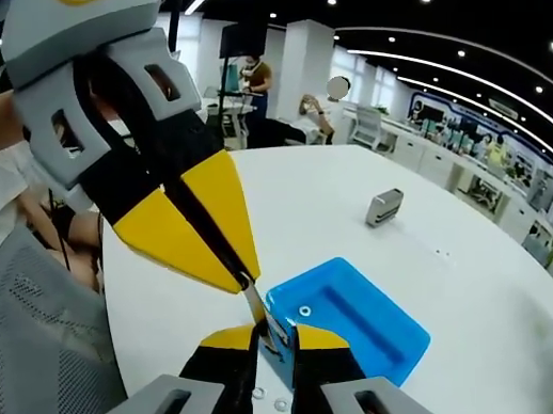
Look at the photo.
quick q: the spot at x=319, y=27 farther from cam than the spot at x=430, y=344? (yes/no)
yes
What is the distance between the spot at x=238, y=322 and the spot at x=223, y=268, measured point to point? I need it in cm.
about 20.8 cm
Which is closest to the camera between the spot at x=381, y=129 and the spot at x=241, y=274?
the spot at x=241, y=274
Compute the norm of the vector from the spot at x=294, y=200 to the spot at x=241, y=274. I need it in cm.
about 44.2 cm
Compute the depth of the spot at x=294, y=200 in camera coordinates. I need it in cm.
about 51.5 cm
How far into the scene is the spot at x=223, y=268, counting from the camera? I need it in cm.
about 7.2 cm
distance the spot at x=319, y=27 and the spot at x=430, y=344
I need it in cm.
about 408.4 cm
